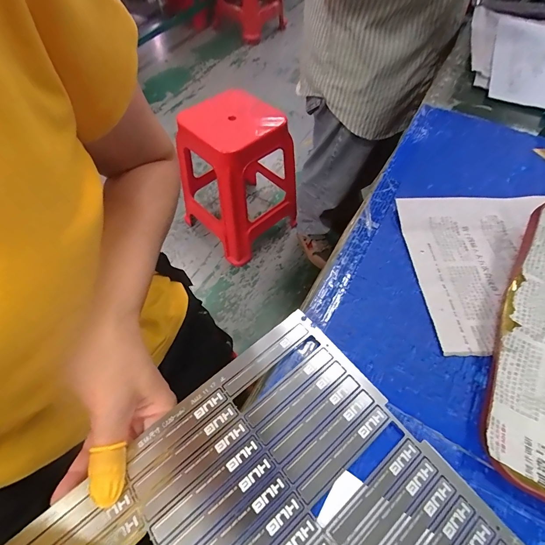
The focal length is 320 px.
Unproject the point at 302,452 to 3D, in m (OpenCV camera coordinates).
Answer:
(0.020, 0.117, 0.208)

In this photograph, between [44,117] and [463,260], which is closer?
[44,117]

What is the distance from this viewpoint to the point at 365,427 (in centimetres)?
21.6

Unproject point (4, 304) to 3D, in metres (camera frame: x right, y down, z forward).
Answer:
(-0.139, 0.017, 0.165)

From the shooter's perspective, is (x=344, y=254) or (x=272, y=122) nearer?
(x=344, y=254)

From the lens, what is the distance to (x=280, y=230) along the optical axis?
1434 millimetres

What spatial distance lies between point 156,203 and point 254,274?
0.935 metres

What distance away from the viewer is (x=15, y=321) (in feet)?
0.567

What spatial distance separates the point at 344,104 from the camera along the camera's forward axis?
2.302 feet

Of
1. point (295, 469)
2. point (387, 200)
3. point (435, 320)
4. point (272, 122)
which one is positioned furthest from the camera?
point (272, 122)

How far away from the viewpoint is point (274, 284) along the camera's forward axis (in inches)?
48.17

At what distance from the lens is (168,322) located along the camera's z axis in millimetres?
389

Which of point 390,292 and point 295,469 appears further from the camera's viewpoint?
point 390,292

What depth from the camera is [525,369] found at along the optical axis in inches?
9.13

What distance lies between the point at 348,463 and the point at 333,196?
90.1cm

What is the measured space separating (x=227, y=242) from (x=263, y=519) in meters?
1.058

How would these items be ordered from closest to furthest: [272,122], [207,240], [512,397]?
[512,397]
[272,122]
[207,240]

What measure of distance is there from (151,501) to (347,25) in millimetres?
760

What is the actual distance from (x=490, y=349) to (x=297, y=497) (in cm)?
17.8

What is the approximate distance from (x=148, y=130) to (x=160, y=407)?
0.262 meters

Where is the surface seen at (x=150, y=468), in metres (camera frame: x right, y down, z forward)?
(-0.080, 0.128, 0.209)

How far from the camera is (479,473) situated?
20.6 centimetres

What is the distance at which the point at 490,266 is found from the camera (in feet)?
0.948
